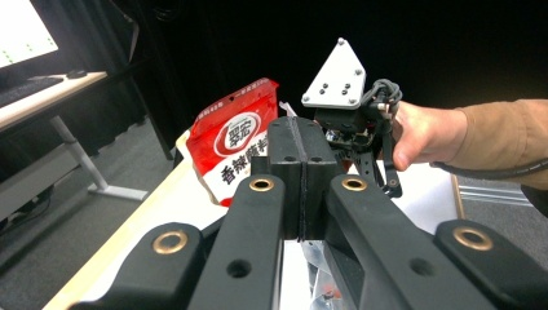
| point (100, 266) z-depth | 0.46 meters |
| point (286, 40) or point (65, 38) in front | point (286, 40) |
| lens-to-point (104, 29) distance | 2.23 meters |
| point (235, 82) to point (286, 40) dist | 0.35 meters |
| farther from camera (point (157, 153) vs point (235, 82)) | point (157, 153) |
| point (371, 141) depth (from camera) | 0.26 meters |
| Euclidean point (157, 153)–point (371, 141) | 2.06 meters |
